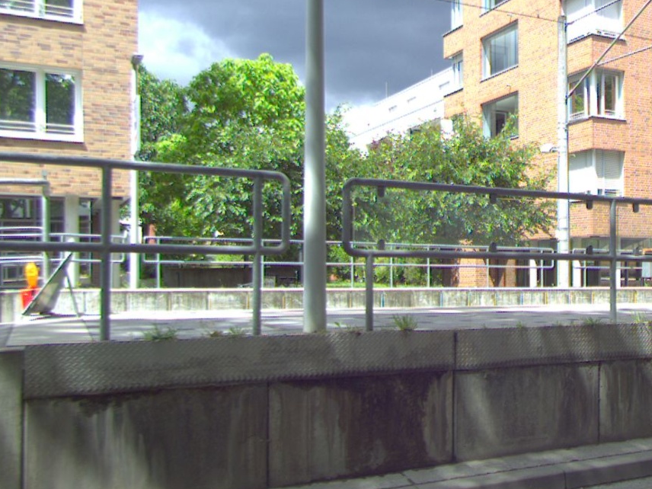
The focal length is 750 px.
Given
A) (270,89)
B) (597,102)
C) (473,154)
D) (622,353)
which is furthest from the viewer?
(270,89)

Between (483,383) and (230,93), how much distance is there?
3015 centimetres

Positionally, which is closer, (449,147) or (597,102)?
(449,147)

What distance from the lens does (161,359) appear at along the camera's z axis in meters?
4.12

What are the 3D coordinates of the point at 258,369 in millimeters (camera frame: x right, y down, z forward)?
(-358, 673, 4311)

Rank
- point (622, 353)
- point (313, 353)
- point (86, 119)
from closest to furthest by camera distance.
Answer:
point (313, 353), point (622, 353), point (86, 119)

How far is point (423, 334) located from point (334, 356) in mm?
584

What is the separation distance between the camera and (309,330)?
4.55m

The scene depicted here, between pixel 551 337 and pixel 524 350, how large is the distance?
25cm

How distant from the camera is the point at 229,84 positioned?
31.1 m

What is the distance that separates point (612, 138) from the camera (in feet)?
82.5

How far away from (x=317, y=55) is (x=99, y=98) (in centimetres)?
1633

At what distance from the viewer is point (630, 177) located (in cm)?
2533

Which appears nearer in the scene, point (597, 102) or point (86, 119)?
point (86, 119)

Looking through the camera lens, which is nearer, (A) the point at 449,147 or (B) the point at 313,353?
(B) the point at 313,353

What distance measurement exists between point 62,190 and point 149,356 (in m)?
16.7

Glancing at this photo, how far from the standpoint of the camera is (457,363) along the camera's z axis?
4.72 metres

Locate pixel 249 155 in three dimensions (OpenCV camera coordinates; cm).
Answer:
(-185, -217, 1985)

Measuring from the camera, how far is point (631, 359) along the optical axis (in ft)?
17.2

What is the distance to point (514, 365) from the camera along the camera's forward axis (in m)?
4.90

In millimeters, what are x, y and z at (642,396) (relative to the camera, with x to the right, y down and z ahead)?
(2348, 1091, 5262)

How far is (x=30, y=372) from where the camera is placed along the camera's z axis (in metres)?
3.96

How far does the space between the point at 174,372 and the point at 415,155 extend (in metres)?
18.7
